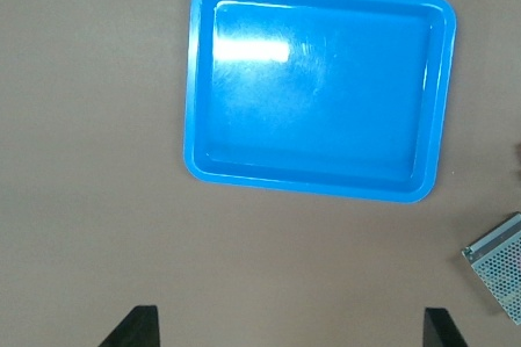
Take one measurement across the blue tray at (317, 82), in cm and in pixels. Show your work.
Physical size ≈ 32.8 cm
Edges: (188, 75), (444, 101)
Size in the image = √((444 − 188)² + (101 − 75)²) = 257 px
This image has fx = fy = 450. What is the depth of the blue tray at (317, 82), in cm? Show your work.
Distance from the camera = focal length × physical size / size in the image = 450 × 32.8 / 257 = 57.4 cm
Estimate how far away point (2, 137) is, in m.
0.627
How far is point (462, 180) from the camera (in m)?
0.613
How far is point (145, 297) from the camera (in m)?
0.659
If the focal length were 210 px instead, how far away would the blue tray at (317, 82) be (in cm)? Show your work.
Distance from the camera = focal length × physical size / size in the image = 210 × 32.8 / 257 = 26.8 cm
